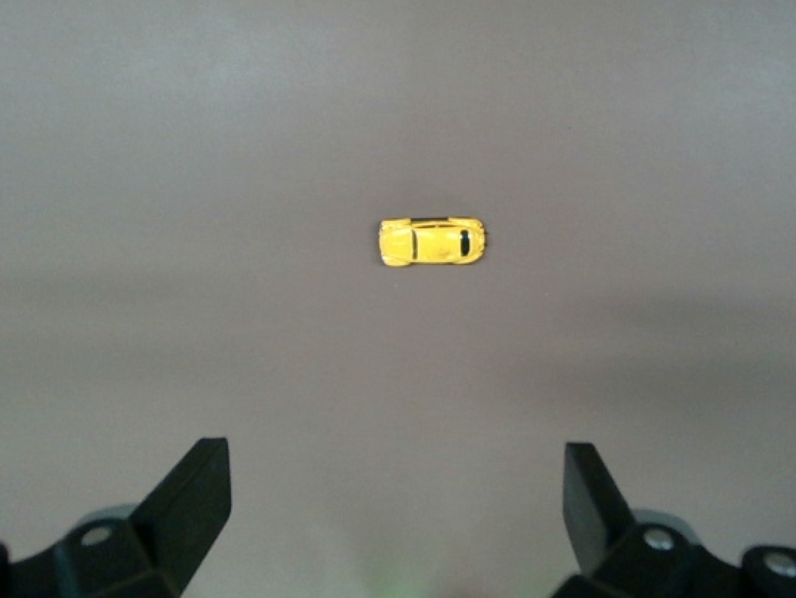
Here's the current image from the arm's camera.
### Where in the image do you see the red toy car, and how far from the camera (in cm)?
No red toy car visible

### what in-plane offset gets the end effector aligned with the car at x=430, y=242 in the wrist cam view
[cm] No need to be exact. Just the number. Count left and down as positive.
-1, -2

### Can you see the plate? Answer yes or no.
No

